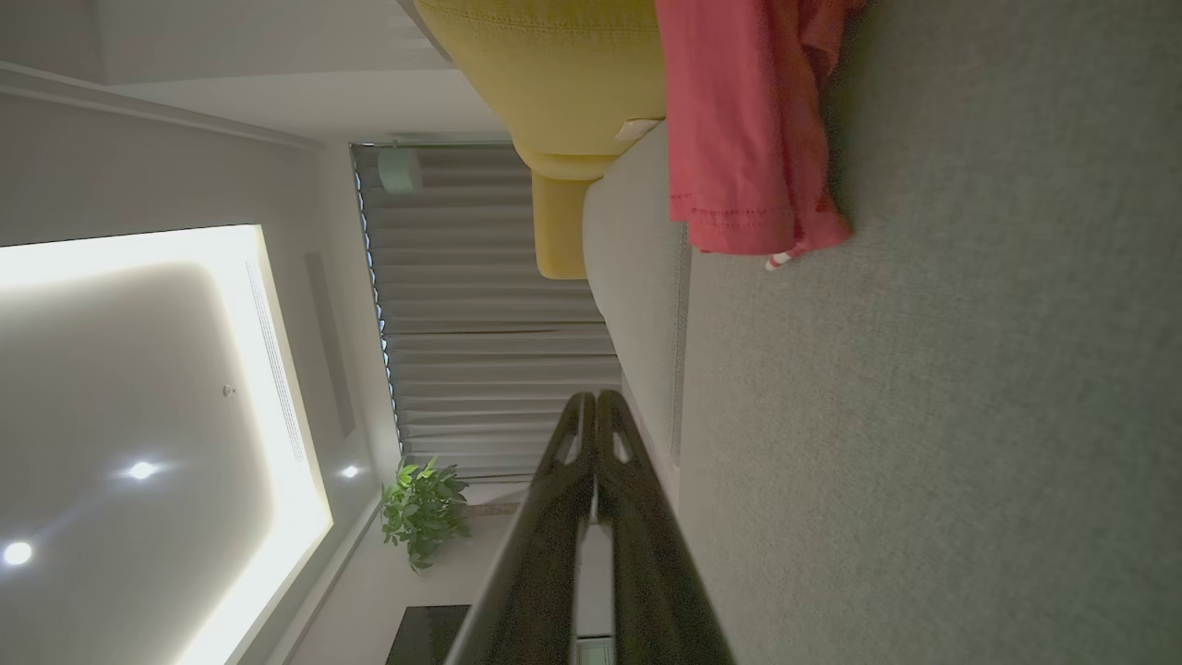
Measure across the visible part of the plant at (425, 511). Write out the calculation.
Actual size ≈ 64.9 cm
Edges: (397, 476), (448, 540)
Size in pixels = √((448 - 397)² + (540 - 476)²) = 82 px
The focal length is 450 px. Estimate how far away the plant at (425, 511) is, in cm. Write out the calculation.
Distance from the camera = focal length × actual size / size in pixels = 450 × 64.9 / 82 = 356.2 cm
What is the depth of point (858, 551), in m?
0.18
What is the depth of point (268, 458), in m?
3.07
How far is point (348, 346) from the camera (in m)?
3.94
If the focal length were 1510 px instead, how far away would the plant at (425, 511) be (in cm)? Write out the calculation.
Distance from the camera = focal length × actual size / size in pixels = 1510 × 64.9 / 82 = 1195.1 cm
